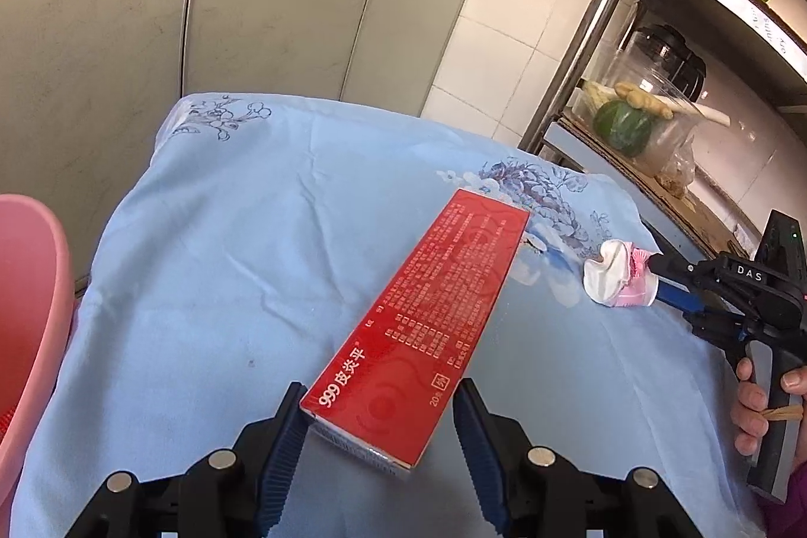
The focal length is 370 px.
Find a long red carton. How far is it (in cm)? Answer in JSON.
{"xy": [384, 391], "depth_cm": 11.0}
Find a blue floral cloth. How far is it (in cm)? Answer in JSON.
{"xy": [272, 215], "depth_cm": 20.0}
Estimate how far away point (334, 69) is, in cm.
68.9
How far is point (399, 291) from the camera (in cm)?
13.4
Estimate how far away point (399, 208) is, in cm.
23.9
